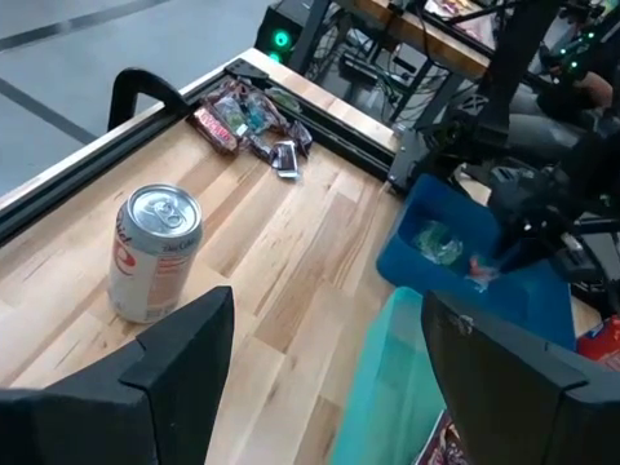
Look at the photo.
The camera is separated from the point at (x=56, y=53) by 198.6 centimetres.
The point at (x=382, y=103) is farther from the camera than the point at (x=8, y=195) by 233.1 centimetres.
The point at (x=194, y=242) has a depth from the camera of 32.0 centimetres.
